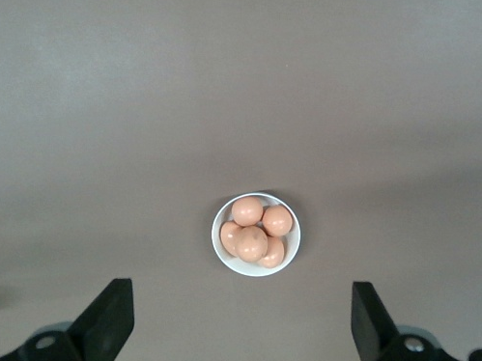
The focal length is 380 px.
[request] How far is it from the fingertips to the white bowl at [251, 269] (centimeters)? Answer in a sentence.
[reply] From the fingertips, the distance to the white bowl at [251, 269] comes to 36.3 centimeters.
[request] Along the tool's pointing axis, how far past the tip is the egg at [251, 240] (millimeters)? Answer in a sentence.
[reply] Counting only the direction the gripper points, the egg at [251, 240] is ahead of the jaw tips by 293 millimeters.
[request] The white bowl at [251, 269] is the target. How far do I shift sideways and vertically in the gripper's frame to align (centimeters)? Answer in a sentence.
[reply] To line the gripper up with the white bowl at [251, 269] in its own frame, it should move 1.1 centimeters to the left and 14.0 centimeters down.
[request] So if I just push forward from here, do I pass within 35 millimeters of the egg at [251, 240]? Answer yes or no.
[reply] no
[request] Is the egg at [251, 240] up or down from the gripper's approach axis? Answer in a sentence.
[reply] In gripper coordinates, the vertical direction toward the egg at [251, 240] is down.
